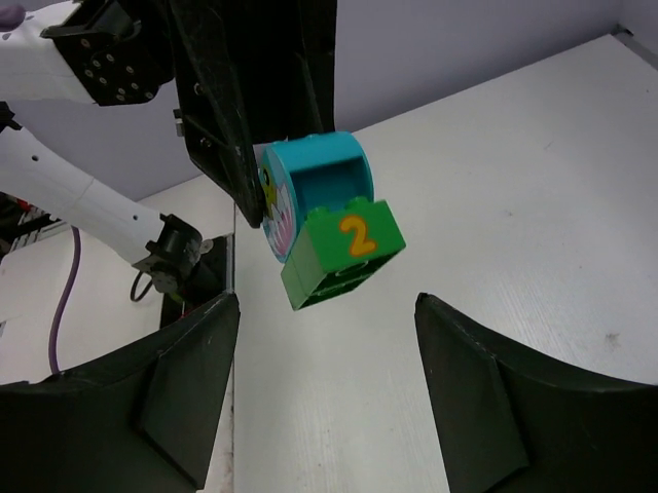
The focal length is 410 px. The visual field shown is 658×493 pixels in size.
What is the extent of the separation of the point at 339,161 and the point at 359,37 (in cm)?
60.1

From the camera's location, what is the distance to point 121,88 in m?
0.290

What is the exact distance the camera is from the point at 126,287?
28.24 inches

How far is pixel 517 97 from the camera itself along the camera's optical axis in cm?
65.3

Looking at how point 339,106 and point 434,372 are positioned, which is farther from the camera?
point 339,106

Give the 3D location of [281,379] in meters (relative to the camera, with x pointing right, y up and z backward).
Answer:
(-0.056, -0.171, -0.513)

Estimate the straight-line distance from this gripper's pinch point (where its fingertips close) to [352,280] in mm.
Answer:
14

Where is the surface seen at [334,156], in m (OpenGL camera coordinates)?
(0.003, 0.032, -0.146)

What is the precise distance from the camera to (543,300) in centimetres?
45.7

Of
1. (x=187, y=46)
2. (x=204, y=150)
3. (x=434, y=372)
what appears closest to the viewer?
(x=434, y=372)

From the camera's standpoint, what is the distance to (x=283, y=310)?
0.572 meters

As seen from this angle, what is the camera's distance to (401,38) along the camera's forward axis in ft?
2.192

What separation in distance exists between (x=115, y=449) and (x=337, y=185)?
10.9 cm

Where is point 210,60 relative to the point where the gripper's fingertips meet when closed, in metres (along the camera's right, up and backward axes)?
(-0.050, 0.100, -0.024)

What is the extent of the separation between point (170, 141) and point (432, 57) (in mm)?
500

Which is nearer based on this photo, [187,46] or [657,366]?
[187,46]

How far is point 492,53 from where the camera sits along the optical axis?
0.709 meters

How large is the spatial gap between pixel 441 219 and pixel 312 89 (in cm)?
41.4

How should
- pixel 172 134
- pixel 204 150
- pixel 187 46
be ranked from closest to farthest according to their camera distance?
pixel 187 46
pixel 204 150
pixel 172 134

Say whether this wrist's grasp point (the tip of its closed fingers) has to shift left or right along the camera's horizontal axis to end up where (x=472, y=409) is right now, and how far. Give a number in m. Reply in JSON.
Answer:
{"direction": "right", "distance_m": 0.032}

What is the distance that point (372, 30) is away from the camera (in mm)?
652

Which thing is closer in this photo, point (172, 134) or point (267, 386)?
point (267, 386)

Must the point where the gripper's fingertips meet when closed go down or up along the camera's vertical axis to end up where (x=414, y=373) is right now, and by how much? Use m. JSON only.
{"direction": "down", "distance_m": 0.126}

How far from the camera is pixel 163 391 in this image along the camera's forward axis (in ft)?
0.278

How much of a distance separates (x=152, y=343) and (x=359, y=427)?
40.2 centimetres

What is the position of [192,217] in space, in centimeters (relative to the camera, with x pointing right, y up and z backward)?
(-25.0, 5.2, -76.3)

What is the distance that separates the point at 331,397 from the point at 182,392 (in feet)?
1.350
